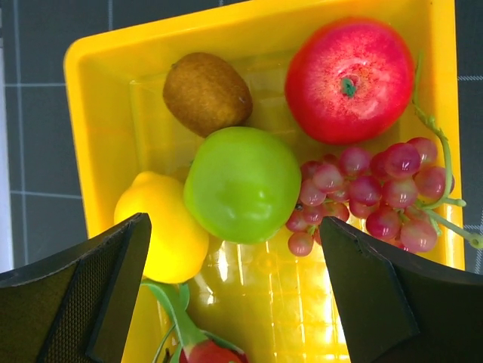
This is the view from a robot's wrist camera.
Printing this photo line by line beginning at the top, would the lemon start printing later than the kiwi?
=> yes
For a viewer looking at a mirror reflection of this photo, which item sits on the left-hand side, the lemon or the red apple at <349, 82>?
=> the red apple
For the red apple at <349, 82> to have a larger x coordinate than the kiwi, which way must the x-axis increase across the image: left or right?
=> right
